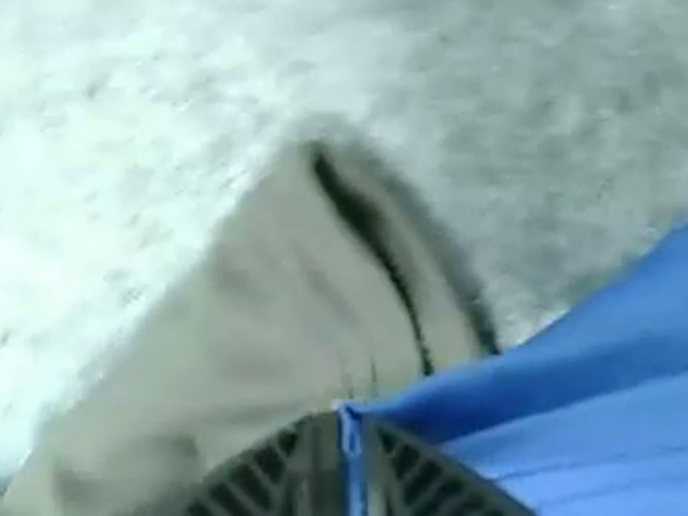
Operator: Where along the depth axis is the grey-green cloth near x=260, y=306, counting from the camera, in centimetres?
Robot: roughly 19.5 centimetres
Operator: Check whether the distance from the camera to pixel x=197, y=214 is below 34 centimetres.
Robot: yes
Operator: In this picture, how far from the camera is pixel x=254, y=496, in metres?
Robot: roughly 0.112 metres
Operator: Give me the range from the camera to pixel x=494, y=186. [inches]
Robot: roughly 7.5 inches
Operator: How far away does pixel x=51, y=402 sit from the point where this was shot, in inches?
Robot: roughly 8.8 inches
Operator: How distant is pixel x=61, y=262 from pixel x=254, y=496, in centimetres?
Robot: roughly 11.8 centimetres
